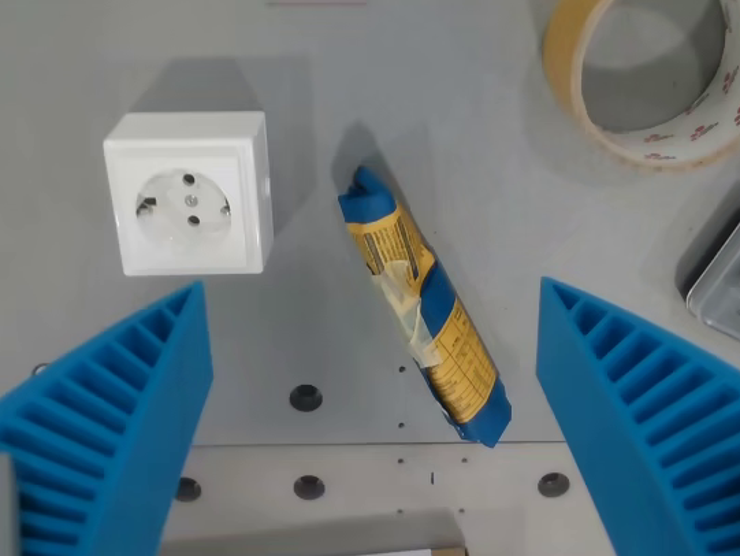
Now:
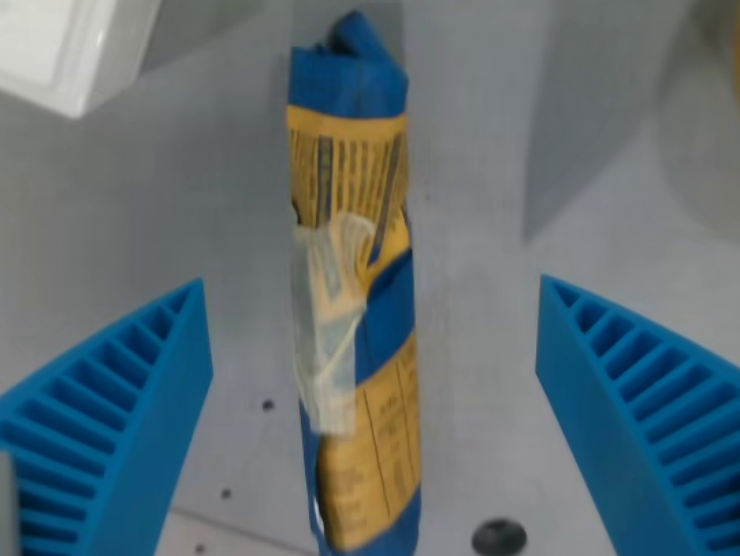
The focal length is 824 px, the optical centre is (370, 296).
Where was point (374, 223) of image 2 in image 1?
[407, 260]
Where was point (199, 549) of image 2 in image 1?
[400, 462]
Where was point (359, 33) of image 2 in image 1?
[365, 177]
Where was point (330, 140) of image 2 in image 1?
[369, 233]
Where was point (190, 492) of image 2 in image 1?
[382, 431]
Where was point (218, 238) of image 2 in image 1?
[341, 294]
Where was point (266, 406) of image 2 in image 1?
[400, 369]
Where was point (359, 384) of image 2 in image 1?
[434, 337]
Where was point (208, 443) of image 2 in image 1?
[380, 400]
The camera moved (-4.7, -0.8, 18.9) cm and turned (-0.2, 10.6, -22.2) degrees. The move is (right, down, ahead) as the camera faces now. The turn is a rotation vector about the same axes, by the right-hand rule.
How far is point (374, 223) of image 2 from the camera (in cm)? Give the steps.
In image 1: (407, 260)
Lens distortion: small
Corrected for the turn = (407, 260) rotated by (0.2, -10.6, 22.2) degrees = (269, 244)
Disparity in x = 269 − 374 = -105 px
Pixels from centre = 269 − 370 = -101 px
Depth = (focal length × move right − pixels from centre × move ahead) ÷ disparity = (824 × (-4.7) − (-101) × 18.9) ÷ (-105) = (-3872.8 − (-1908.9)) ÷ (-105) = -1963.9 ÷ (-105) = 18.7 cm
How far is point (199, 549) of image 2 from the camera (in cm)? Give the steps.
In image 1: (400, 462)
Lens distortion: small
Corrected for the turn = (400, 462) rotated by (0.2, -10.6, 22.2) degrees = (185, 431)
Disparity in y = 431 − 549 = -118 px
Pixels from centre = 431 − 296 = 135 px
Depth = (focal length × move down − pixels from centre × move ahead) ÷ disparity = (824 × (-0.8) − 135 × 18.9) ÷ (-118) = (-659.2 − 2551.5) ÷ (-118) = -3210.7 ÷ (-118) = 27.2 cm
